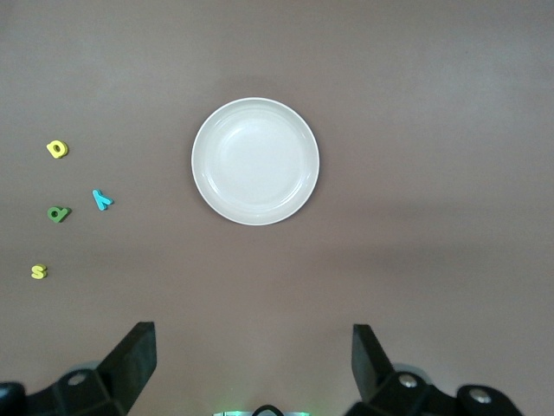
(1) Find out if pixel (352,137) is farther than 90 cm from the camera
Answer in JSON.
Solution: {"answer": false}
(2) What distance separates pixel (193,68) from the camera (cm)? Answer in JSON.
Solution: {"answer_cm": 50.9}
(3) does pixel (56,135) exceed 75 cm in distance from the camera
Answer in JSON.
Solution: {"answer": false}
(4) i need the depth for pixel (425,308)
Measure in cm. Answer in JSON.
Solution: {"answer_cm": 61.1}
(5) Estimate the camera's range to pixel (123,166). Measure in cm. Answer in JSON.
Solution: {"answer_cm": 54.3}
(6) So how far away from us is pixel (349,356) in this picture (cm)? Answer in JSON.
Solution: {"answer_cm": 63.3}
(7) Give an estimate of the distance between pixel (48,195) and pixel (193,68). Measure in cm. Answer in JSON.
Solution: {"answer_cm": 32.0}
(8) Find the depth of pixel (48,195). Measure in cm. Answer in JSON.
Solution: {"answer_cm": 55.2}
